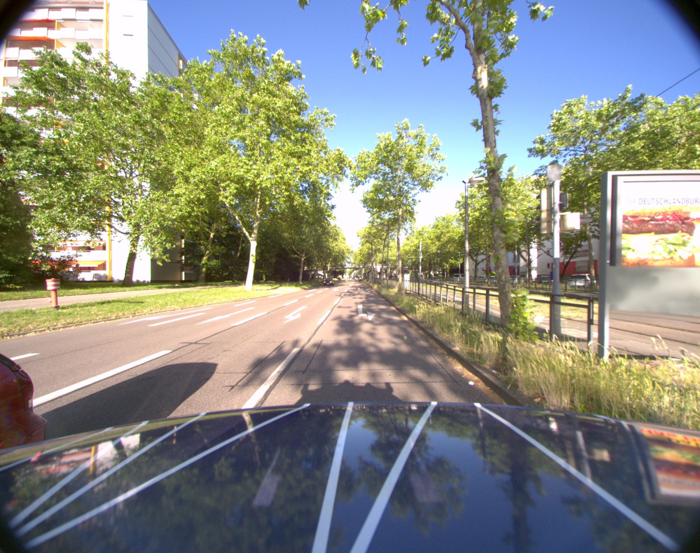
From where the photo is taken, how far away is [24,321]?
27.5 ft

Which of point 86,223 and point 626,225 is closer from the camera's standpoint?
point 626,225

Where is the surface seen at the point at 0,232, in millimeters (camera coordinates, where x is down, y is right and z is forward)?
(-2475, -18701, 13085)

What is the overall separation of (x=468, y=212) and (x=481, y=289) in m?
18.6

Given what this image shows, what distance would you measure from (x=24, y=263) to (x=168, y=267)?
2638cm

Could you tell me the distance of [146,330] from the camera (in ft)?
28.0

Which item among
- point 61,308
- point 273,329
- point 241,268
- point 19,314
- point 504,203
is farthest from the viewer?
point 241,268

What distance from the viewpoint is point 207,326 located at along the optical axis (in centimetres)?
924

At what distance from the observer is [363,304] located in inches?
557

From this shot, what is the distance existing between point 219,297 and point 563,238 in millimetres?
19268

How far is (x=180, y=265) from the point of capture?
1638 inches

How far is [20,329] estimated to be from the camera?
774cm

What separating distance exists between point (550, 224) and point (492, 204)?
2.57m

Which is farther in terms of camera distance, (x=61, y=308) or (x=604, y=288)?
(x=61, y=308)

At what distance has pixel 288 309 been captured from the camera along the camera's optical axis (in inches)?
533

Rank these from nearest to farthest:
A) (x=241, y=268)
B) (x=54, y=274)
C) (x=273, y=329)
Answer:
(x=273, y=329)
(x=54, y=274)
(x=241, y=268)

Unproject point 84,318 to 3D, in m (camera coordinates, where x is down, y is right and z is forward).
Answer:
(1.51, -10.30, 9.51)

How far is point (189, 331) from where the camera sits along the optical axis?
8.33 metres

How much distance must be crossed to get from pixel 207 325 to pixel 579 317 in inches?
419

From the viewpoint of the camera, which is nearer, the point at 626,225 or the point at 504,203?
the point at 626,225

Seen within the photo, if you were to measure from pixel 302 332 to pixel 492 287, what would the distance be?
2106 cm

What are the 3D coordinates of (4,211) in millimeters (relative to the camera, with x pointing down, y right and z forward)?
(-3820, -19461, 13813)

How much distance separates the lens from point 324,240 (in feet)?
134
